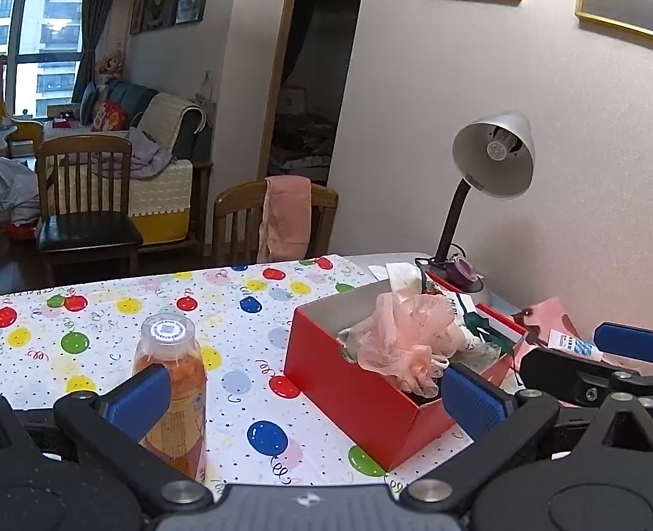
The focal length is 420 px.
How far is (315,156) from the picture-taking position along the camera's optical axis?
3613 millimetres

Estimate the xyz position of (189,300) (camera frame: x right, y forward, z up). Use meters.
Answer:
(-0.228, 0.676, -0.058)

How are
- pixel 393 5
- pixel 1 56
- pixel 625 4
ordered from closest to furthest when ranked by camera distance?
1. pixel 625 4
2. pixel 393 5
3. pixel 1 56

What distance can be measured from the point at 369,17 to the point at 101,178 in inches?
52.23

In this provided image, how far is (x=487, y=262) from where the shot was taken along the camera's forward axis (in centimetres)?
99.7

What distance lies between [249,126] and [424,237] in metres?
1.456

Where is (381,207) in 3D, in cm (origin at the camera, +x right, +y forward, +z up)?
(16.7, 126.4, 17.5)

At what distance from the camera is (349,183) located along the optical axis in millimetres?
1360

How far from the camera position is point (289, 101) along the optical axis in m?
4.853

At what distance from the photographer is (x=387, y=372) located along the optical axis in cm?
42.2

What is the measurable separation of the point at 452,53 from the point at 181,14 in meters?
2.224

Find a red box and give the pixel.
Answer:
(356,392)

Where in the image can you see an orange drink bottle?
[178,385]

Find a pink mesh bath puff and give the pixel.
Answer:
(400,342)

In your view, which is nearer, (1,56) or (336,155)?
(336,155)

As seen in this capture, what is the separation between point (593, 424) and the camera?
0.072 metres

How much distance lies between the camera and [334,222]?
1.449 meters

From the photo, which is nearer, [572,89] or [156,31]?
[572,89]

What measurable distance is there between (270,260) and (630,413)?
1.277 meters

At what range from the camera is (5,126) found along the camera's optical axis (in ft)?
9.606
